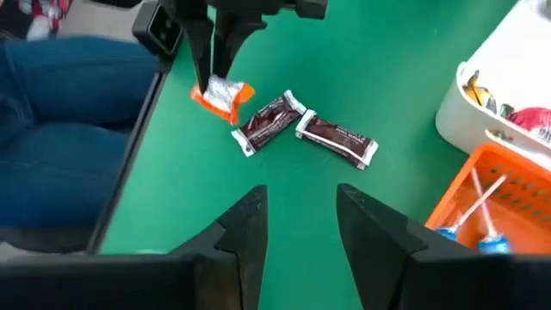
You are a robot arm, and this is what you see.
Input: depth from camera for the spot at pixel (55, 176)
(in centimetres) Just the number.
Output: 50.2
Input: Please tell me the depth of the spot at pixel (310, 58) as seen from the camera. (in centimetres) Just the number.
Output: 31.1
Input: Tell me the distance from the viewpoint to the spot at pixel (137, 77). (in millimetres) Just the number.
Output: 545
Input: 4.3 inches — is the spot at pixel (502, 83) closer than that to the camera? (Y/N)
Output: N
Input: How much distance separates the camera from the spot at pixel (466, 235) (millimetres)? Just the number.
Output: 223
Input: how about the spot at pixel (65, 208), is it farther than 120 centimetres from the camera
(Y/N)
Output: N
